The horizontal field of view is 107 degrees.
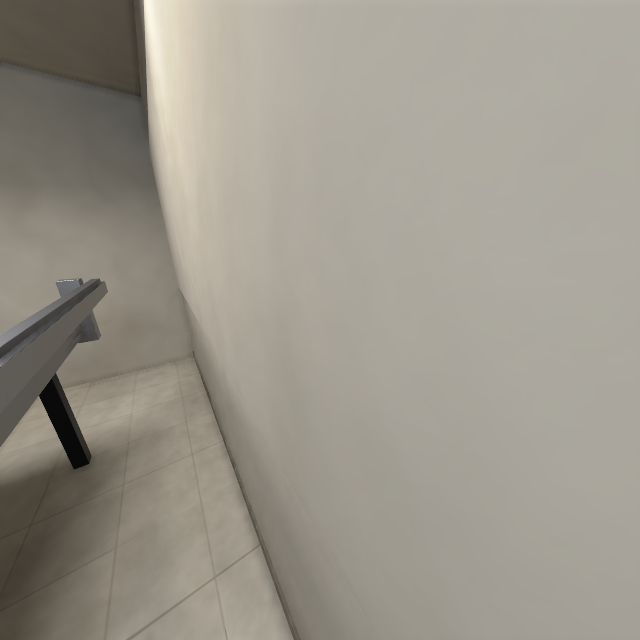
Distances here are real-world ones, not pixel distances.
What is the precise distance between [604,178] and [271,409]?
0.37 meters

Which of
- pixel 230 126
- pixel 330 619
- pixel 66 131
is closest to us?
pixel 230 126

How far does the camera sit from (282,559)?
29.57 inches

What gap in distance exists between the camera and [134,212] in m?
2.14

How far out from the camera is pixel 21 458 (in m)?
1.49

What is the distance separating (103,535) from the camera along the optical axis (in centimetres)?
109.3

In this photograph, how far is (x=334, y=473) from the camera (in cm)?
22.2

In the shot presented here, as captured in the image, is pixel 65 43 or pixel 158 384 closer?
pixel 65 43

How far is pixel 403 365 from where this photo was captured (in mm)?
128

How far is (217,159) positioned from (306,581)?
0.90 meters

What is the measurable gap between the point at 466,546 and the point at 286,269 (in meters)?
0.22

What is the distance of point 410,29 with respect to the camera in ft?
0.31

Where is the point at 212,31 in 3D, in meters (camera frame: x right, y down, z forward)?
(-0.122, -0.326, 0.265)

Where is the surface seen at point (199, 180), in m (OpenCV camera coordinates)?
(-0.242, -0.280, 0.471)

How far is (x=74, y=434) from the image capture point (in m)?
1.37

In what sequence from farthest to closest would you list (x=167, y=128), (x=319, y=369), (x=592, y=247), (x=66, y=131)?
(x=66, y=131), (x=167, y=128), (x=319, y=369), (x=592, y=247)

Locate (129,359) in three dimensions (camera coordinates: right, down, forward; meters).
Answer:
(-1.966, 0.408, 2.419)

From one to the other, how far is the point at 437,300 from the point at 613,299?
50mm

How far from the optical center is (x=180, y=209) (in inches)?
32.12

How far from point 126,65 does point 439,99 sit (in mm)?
2663

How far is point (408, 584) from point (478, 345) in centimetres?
18.4

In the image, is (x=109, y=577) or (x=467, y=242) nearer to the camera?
(x=467, y=242)

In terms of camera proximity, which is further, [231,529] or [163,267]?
[163,267]
